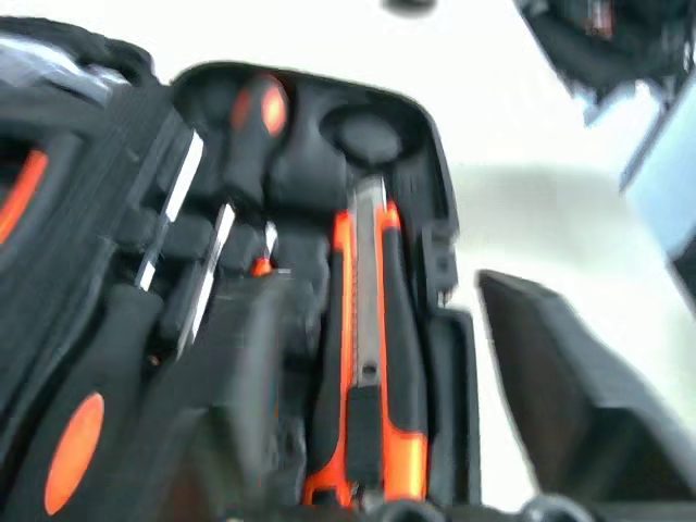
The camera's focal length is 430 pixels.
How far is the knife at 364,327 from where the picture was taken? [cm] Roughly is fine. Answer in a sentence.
The z-distance from the camera to the knife at 364,327 is 16 centimetres.

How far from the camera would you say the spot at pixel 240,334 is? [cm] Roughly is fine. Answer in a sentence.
Along the camera's viewing axis, the spot at pixel 240,334 is 7 centimetres out.

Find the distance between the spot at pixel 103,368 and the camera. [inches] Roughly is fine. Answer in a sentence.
The spot at pixel 103,368 has a depth from the camera of 5 inches.

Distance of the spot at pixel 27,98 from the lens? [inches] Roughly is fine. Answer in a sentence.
The spot at pixel 27,98 sits 7 inches from the camera.

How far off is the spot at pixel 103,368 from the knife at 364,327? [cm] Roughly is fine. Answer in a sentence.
Measured point to point, the knife at 364,327 and the spot at pixel 103,368 are 9 centimetres apart.

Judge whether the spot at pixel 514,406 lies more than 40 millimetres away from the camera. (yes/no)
yes

